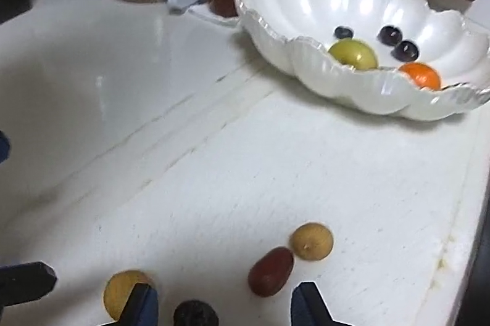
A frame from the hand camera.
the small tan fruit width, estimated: 2.4 cm
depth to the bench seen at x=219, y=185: 25.3 cm
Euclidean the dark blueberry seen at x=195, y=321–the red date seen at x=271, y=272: 4.7 cm
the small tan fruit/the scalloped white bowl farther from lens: the scalloped white bowl
